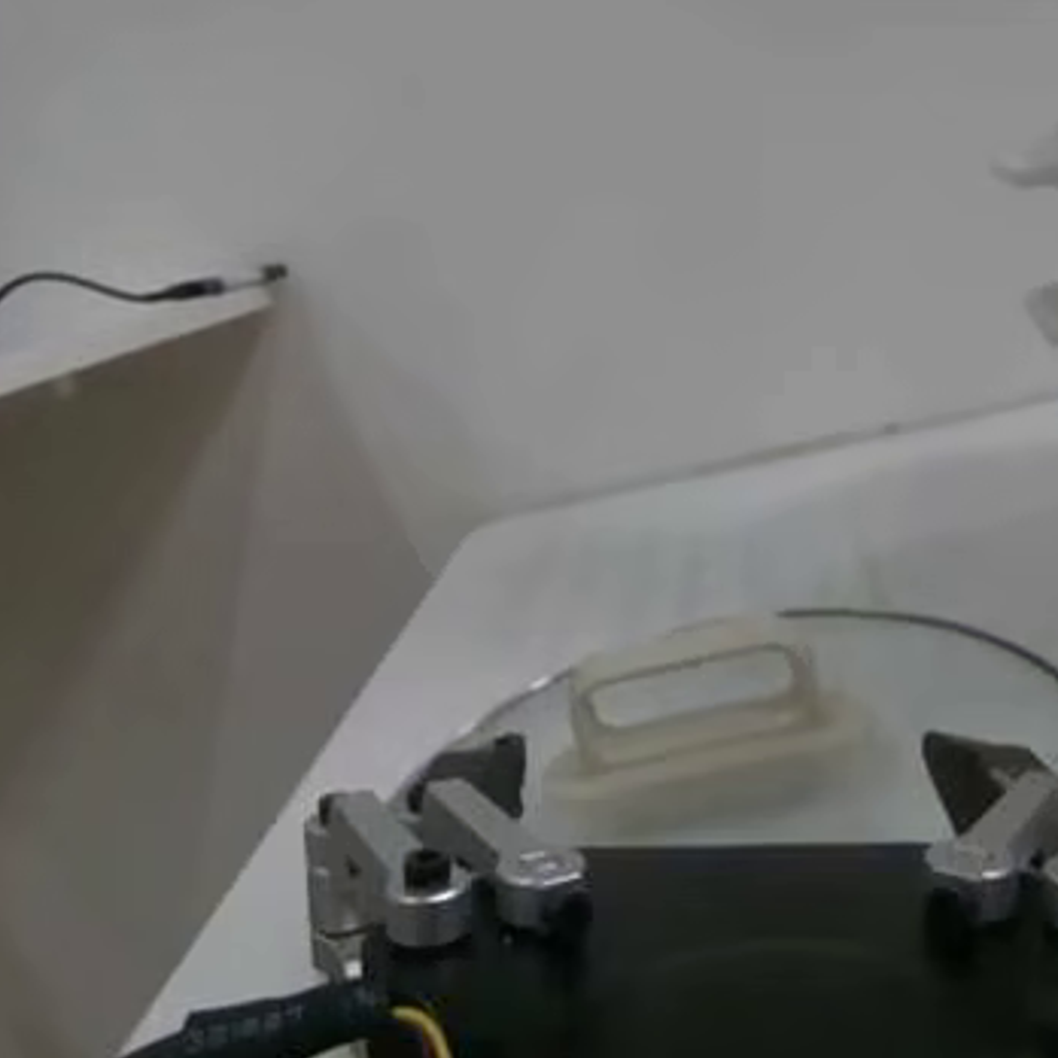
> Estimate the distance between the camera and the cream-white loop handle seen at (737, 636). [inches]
13.6 inches
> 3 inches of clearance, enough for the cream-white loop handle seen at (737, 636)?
Yes
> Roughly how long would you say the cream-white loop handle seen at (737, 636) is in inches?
3.5 inches
